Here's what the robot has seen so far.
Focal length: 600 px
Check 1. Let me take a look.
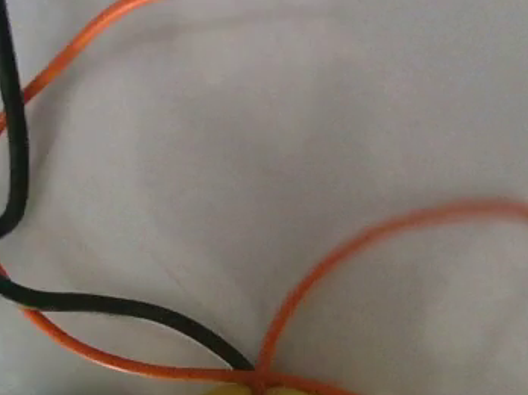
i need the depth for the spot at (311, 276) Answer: about 9.1cm
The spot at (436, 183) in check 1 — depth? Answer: about 9.0cm
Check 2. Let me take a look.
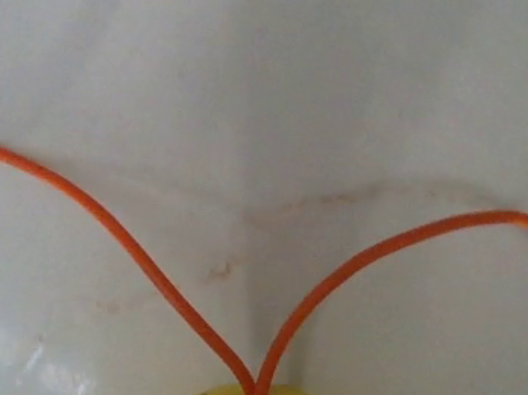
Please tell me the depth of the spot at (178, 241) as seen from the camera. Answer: about 9.0cm
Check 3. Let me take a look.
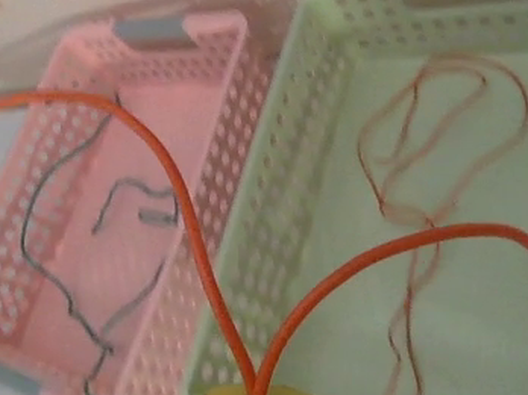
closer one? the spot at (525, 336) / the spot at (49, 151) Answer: the spot at (525, 336)
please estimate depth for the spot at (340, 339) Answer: about 38.2cm
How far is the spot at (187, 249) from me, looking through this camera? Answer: about 38.5cm
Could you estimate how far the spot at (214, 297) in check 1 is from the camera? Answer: about 9.2cm
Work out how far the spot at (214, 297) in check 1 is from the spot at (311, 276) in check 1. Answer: about 1.5cm
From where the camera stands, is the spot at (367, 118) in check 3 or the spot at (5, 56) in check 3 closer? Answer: the spot at (367, 118) in check 3
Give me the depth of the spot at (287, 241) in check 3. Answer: about 40.7cm
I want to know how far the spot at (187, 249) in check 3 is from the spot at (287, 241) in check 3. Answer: about 6.9cm
